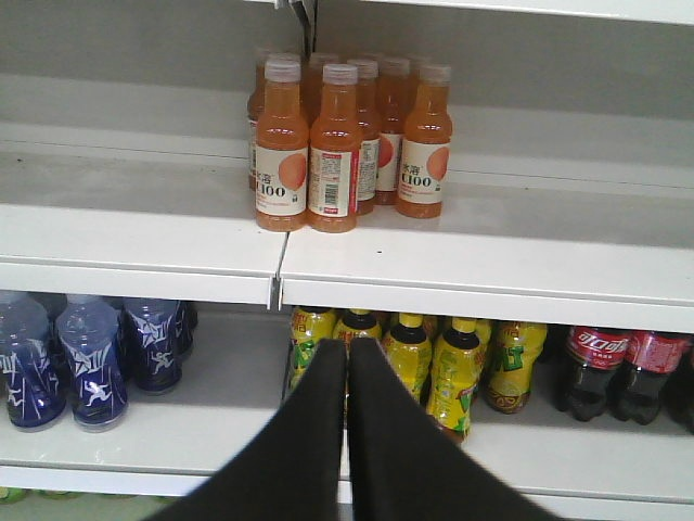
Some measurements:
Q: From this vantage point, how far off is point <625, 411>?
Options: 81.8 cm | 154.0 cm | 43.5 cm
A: 81.8 cm
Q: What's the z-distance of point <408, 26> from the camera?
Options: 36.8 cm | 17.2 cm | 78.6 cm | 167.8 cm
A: 78.6 cm
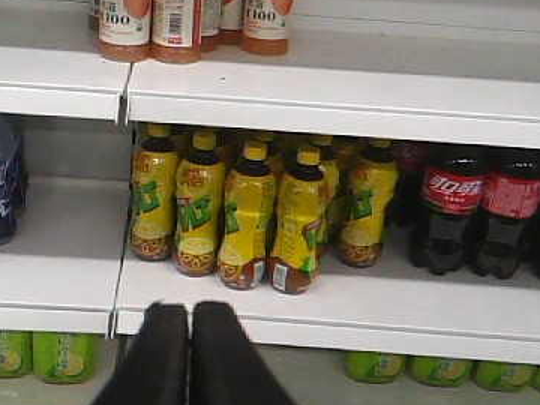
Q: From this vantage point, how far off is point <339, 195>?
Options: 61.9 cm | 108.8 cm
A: 108.8 cm
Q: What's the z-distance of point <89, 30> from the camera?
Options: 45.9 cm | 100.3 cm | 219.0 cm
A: 100.3 cm
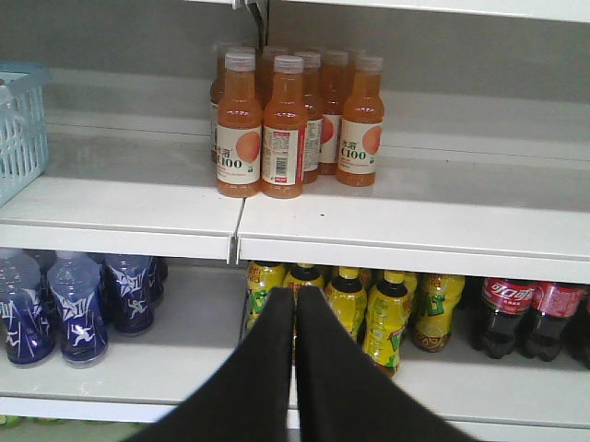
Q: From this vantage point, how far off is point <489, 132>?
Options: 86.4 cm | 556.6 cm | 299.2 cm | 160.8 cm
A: 86.4 cm
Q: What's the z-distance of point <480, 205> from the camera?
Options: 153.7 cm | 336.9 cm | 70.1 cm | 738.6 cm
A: 70.1 cm
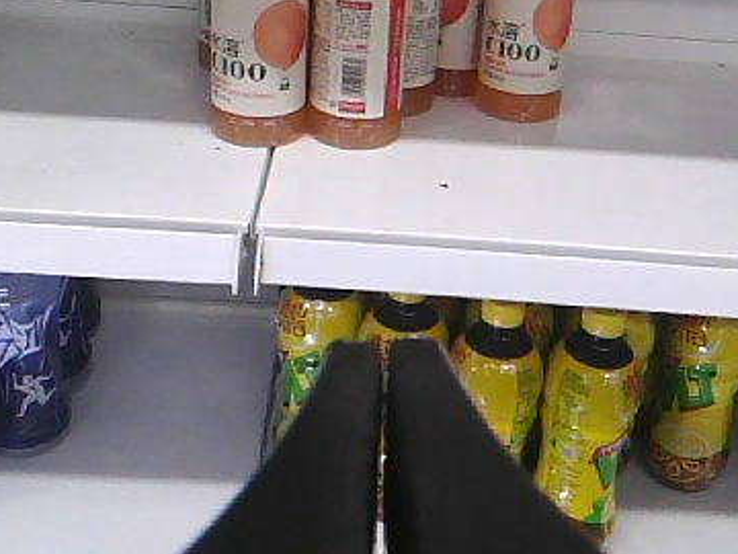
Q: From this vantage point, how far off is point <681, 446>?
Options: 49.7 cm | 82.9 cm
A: 82.9 cm
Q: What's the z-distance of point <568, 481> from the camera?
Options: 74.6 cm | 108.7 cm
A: 74.6 cm
